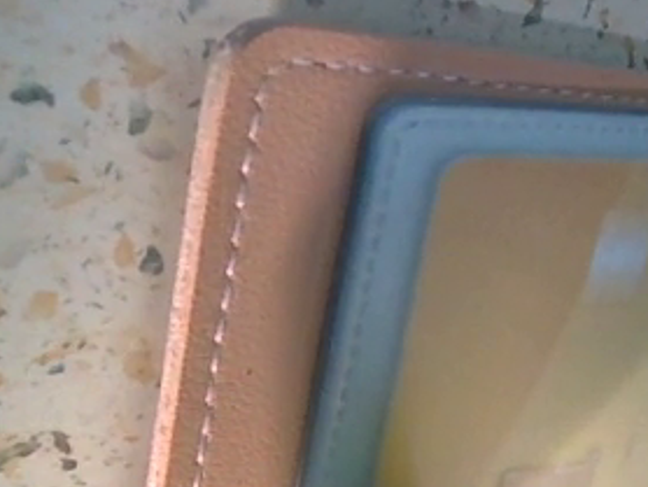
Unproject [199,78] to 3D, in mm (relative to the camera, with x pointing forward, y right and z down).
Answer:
(74, -10, -13)

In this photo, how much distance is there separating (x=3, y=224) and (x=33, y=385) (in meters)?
0.01

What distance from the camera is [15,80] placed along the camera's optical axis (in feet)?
0.22

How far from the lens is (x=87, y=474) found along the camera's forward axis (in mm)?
82

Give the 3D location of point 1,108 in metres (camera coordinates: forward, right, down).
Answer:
(0.067, -0.023, -0.010)

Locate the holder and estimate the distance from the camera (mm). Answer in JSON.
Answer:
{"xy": [229, 308], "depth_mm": 77}

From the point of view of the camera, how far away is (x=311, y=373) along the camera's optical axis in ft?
0.27

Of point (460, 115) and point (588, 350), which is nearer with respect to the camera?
point (460, 115)

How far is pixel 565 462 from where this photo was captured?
0.10 metres

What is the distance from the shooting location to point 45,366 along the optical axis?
7.6 centimetres

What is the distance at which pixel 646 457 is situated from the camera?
0.362ft

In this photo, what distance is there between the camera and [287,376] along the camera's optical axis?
0.08 m

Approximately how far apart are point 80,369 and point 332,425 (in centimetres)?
2.2

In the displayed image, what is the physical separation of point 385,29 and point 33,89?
3.1 cm

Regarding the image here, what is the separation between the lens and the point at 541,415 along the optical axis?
97mm

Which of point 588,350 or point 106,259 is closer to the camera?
point 106,259
